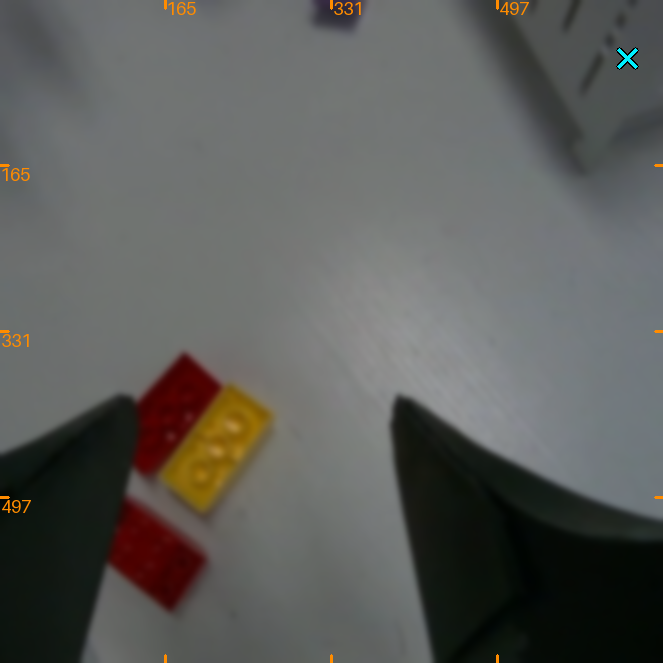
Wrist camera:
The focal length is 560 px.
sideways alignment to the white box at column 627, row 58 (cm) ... right: 16.6
